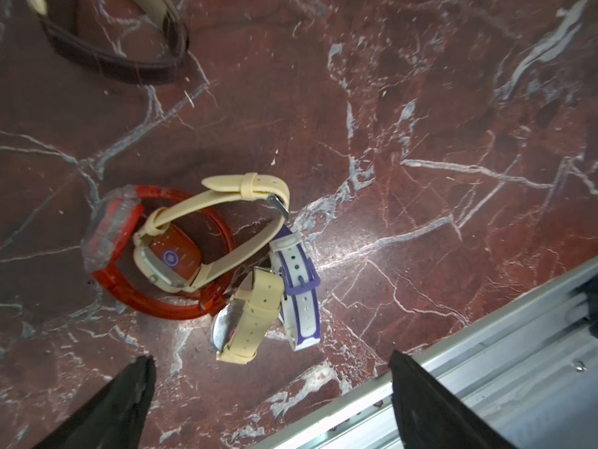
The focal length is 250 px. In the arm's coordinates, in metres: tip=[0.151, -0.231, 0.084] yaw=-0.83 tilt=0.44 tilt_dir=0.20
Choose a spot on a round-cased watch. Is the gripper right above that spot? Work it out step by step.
Round-cased watch: pixel (254, 307)
Spot straight below the gripper: (257, 327)
Offset right in the image ≈ -0.002 m
Offset up in the image ≈ 0.011 m
Image right, in the arm's axes = (cos(yaw), sin(yaw)) = (cos(-0.83), sin(-0.83)) = (0.675, -0.738)
Image up, in the arm's axes = (-sin(yaw), cos(yaw)) = (0.738, 0.675)
Move = offset right × image right + offset up × image up = -0.002 × (0.675, -0.738) + 0.011 × (0.738, 0.675) = (0.007, 0.009) m
New position = tip + move = (0.151, -0.231) + (0.007, 0.009) = (0.158, -0.222) m
Length of the move = √(0.007² + 0.009²) = 0.011 m
Lined up (within 0.02 m)? 0.011 < 0.02, so yes
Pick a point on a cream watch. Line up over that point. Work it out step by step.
Cream watch: pixel (170, 257)
Spot straight below the gripper: (257, 327)
Offset right in the image ≈ -0.043 m
Offset up in the image ≈ 0.030 m
Image right, in the arm's axes = (cos(yaw), sin(yaw)) = (cos(-0.83), sin(-0.83)) = (0.675, -0.738)
Image up, in the arm's axes = (-sin(yaw), cos(yaw)) = (0.738, 0.675)
Move = offset right × image right + offset up × image up = -0.043 × (0.675, -0.738) + 0.030 × (0.738, 0.675) = (-0.007, 0.052) m
New position = tip + move = (0.151, -0.231) + (-0.007, 0.052) = (0.144, -0.179) m
Length of the move = √((-0.007)² + 0.052²) = 0.052 m
Already lined up (within 0.02 m)? 0.052 ≥ 0.02, so no
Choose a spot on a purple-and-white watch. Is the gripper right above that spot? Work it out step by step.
Purple-and-white watch: pixel (297, 296)
Spot straight below the gripper: (257, 327)
Offset right in the image ≈ 0.021 m
Offset up in the image ≈ 0.012 m
Image right, in the arm's axes = (cos(yaw), sin(yaw)) = (cos(-0.83), sin(-0.83)) = (0.675, -0.738)
Image up, in the arm's axes = (-sin(yaw), cos(yaw)) = (0.738, 0.675)
Move = offset right × image right + offset up × image up = 0.021 × (0.675, -0.738) + 0.012 × (0.738, 0.675) = (0.023, -0.007) m
New position = tip + move = (0.151, -0.231) + (0.023, -0.007) = (0.174, -0.238) m
Length of the move = √(0.023² + (-0.007)²) = 0.024 m
Lined up (within 0.02 m)? 0.024 ≥ 0.02, so no
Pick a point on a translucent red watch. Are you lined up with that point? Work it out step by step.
Translucent red watch: pixel (116, 232)
Spot straight below the gripper: (257, 327)
Offset right in the image ≈ -0.063 m
Offset up in the image ≈ 0.045 m
Image right, in the arm's axes = (cos(yaw), sin(yaw)) = (cos(-0.83), sin(-0.83)) = (0.675, -0.738)
Image up, in the arm's axes = (-sin(yaw), cos(yaw)) = (0.738, 0.675)
Move = offset right × image right + offset up × image up = -0.063 × (0.675, -0.738) + 0.045 × (0.738, 0.675) = (-0.009, 0.077) m
New position = tip + move = (0.151, -0.231) + (-0.009, 0.077) = (0.142, -0.154) m
Length of the move = √((-0.009)² + 0.077²) = 0.078 m
Lined up (within 0.02 m)? 0.078 ≥ 0.02, so no
